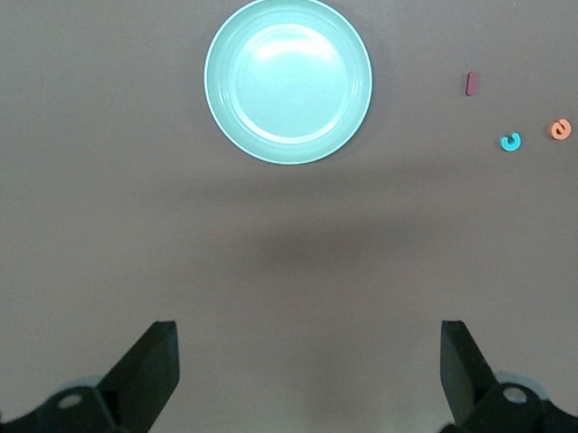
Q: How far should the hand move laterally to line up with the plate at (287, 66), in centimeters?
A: left 5.3
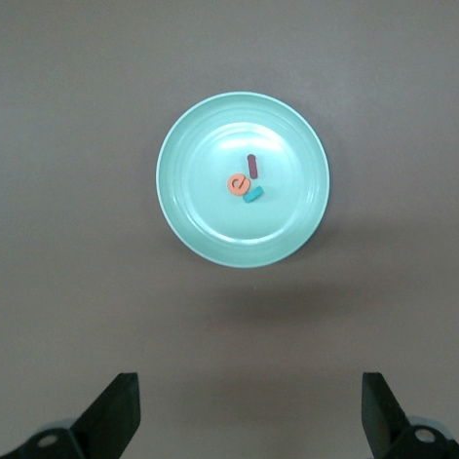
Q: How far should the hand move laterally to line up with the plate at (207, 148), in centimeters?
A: left 7.1
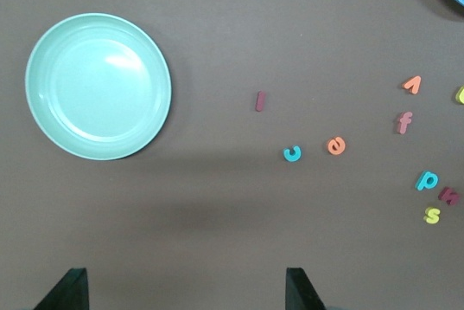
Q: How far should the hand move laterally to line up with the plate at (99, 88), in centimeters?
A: left 14.6
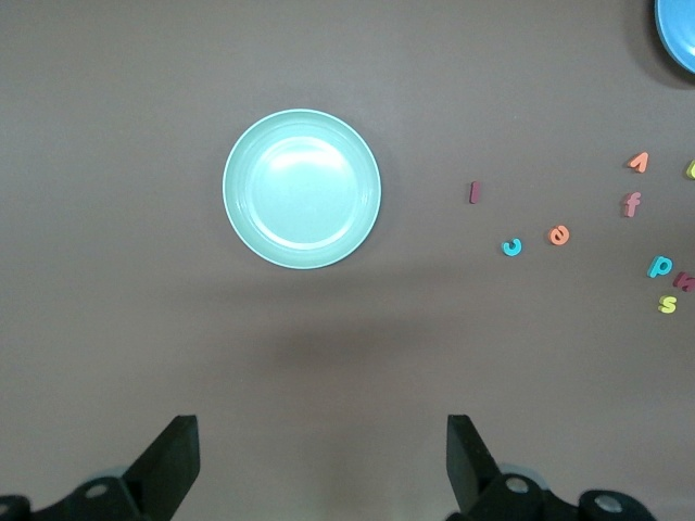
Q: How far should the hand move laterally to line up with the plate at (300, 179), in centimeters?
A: left 5.6
